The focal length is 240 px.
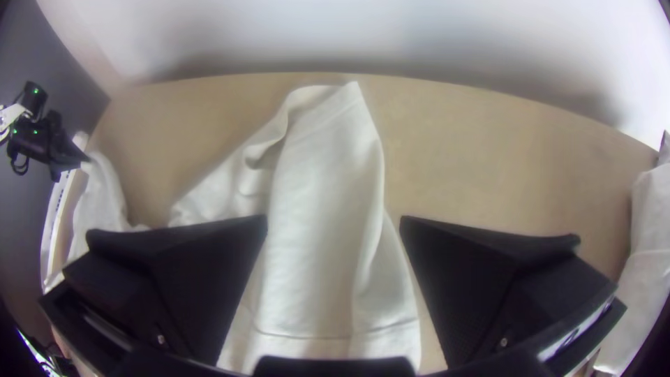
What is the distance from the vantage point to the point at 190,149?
228 mm

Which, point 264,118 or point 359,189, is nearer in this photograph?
point 359,189

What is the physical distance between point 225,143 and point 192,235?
0.577ft

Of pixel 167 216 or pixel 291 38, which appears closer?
pixel 167 216

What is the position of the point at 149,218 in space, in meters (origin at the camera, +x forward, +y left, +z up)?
(0.196, 0.201, -0.064)

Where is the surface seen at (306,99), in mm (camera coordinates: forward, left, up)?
(211, 27, 55)

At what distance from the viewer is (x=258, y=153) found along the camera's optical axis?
194 millimetres

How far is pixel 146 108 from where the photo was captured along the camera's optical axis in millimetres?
314

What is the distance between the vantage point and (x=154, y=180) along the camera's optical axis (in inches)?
8.69

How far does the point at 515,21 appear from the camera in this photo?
0.640 feet

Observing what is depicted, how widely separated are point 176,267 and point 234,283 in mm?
35

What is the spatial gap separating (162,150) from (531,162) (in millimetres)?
382

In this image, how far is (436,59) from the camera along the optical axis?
297 mm

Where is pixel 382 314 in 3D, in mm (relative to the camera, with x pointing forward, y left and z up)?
(116, -27, -89)

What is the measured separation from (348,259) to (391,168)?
7.0 cm

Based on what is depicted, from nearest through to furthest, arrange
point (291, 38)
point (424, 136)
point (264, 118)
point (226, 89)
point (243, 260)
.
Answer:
1. point (243, 260)
2. point (424, 136)
3. point (264, 118)
4. point (226, 89)
5. point (291, 38)

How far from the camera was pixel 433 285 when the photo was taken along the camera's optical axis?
0.253 feet

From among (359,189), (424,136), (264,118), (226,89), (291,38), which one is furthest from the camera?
(291,38)

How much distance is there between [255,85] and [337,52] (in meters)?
0.149

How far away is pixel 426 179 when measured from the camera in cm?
15.9

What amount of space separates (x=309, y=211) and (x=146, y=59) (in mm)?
631

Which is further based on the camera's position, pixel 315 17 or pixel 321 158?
pixel 315 17

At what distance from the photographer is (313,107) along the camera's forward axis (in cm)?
20.3
